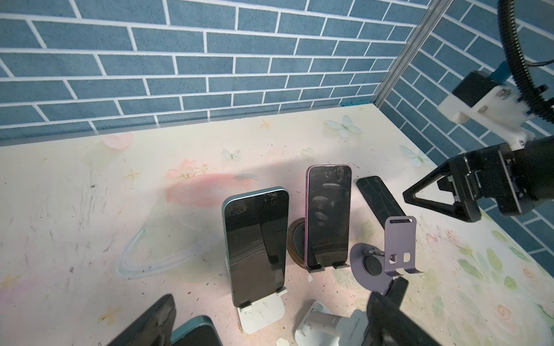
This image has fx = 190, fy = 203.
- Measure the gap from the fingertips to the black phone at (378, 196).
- approx. 434 millimetres
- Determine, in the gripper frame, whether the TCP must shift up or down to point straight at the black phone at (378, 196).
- down
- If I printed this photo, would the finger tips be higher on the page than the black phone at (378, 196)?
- no
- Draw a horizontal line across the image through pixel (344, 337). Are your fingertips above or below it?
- above
